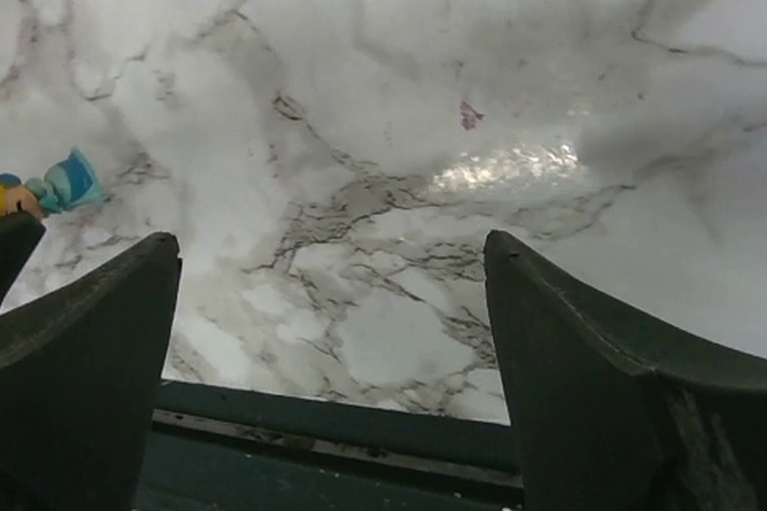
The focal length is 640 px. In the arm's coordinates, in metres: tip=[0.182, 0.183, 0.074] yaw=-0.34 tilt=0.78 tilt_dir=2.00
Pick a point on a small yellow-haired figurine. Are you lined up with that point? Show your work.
Small yellow-haired figurine: pixel (70, 186)
Where the gripper would land if lowered straight down: (447, 174)
Offset right in the image: about -0.132 m
Offset up in the image: about -0.017 m
Image right, in the arm's axes = (cos(yaw), sin(yaw)) = (cos(-0.34), sin(-0.34)) = (0.943, -0.333)
Image up, in the arm's axes = (-sin(yaw), cos(yaw)) = (0.333, 0.943)
Move = offset right * image right + offset up * image up = -0.132 * (0.943, -0.333) + (-0.017) * (0.333, 0.943) = (-0.130, 0.028) m
Target = tip + move = (0.182, 0.183) + (-0.130, 0.028) = (0.052, 0.211) m
Length of the move = sqrt((-0.130)^2 + 0.028^2) = 0.133 m
Lined up (within 0.02 m)? 0.133 >= 0.02, so no
